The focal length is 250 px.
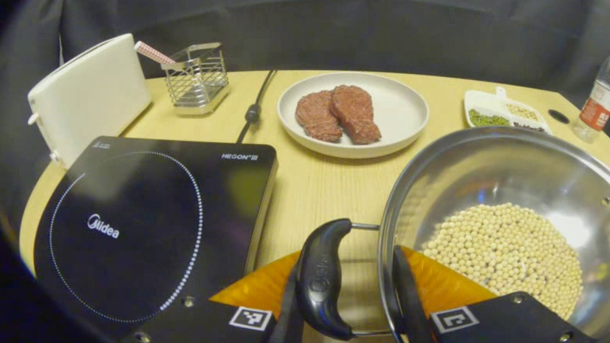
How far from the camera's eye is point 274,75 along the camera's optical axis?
49.4cm

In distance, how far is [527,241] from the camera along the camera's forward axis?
162mm

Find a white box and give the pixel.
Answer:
[91, 92]

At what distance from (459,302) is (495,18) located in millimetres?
619

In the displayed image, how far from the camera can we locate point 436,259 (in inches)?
7.00

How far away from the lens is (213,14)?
1.389 feet

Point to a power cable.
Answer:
[255,109]

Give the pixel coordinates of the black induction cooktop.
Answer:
(145, 225)

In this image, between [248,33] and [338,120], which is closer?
[338,120]

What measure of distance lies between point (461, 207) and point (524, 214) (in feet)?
0.267

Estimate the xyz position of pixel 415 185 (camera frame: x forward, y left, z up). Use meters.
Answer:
(0.171, -0.081, -0.014)

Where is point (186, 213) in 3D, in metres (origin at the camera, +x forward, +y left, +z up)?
(0.177, 0.093, -0.039)

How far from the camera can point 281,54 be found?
0.497 metres

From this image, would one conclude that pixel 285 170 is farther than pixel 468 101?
No

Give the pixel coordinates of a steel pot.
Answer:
[519, 178]

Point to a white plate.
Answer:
(402,101)

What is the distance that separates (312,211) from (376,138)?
14.3cm

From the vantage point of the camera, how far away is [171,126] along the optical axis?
0.381 metres

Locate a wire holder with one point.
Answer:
(196, 78)

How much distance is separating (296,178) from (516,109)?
413 mm

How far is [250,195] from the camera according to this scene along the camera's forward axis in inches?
7.39

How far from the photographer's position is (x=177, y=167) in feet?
0.678

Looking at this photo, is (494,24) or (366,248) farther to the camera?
(494,24)
